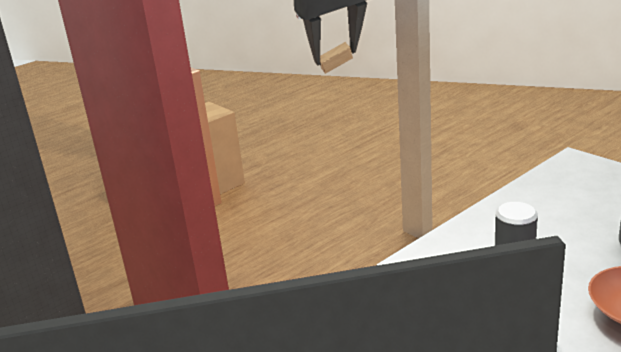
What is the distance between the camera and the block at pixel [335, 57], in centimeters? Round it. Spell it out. One hundred fifteen centimetres.
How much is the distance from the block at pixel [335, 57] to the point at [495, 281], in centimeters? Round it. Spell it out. Eighty-five centimetres.
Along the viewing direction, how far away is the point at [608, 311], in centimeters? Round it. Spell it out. Ninety-three centimetres.
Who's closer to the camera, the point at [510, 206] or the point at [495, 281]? The point at [495, 281].
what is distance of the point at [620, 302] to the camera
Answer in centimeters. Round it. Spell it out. Ninety-five centimetres.
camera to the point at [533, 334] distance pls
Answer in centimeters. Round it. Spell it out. Thirty-six centimetres.
